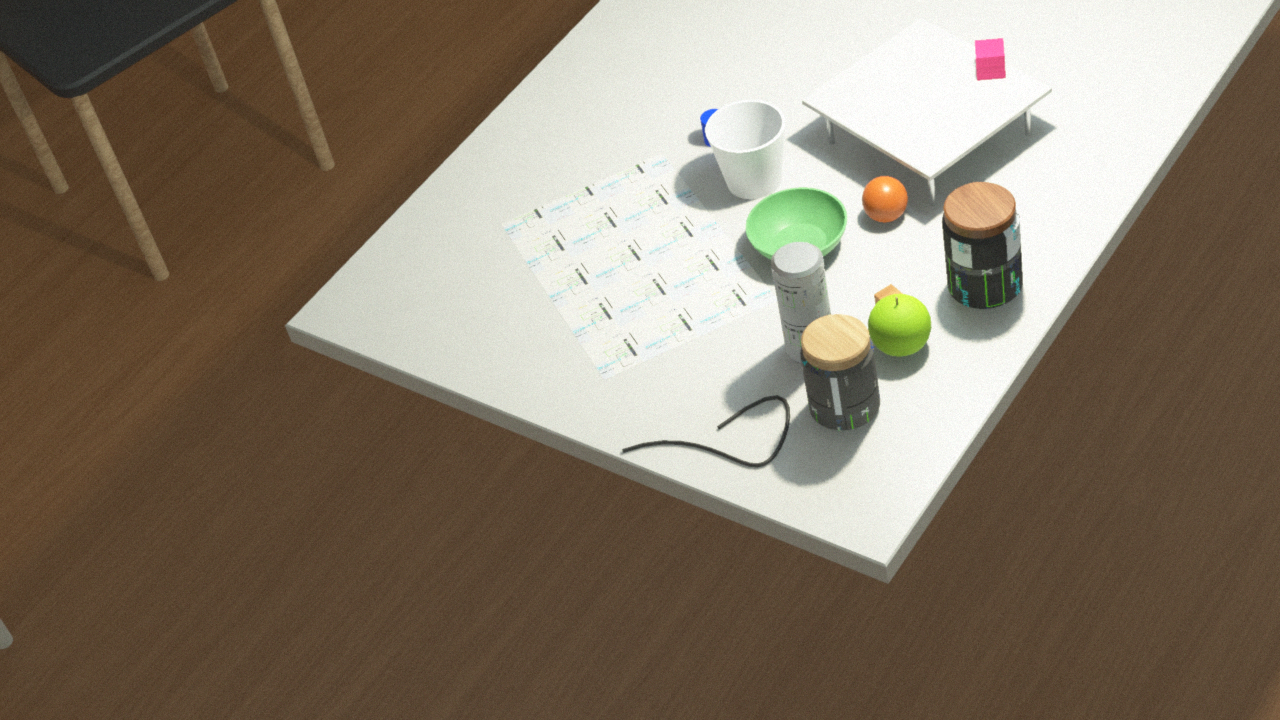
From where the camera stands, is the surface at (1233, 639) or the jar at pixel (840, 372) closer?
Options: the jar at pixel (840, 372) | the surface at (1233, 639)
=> the jar at pixel (840, 372)
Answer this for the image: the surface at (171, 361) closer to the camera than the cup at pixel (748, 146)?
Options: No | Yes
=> No
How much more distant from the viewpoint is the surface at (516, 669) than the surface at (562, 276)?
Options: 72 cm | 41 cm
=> 72 cm
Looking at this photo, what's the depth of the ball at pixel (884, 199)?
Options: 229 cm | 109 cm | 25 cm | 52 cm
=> 229 cm
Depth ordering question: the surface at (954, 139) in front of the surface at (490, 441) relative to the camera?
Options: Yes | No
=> Yes
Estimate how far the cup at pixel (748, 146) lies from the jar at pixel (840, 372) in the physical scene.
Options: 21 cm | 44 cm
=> 44 cm
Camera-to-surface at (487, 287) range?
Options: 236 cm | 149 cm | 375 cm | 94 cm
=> 236 cm
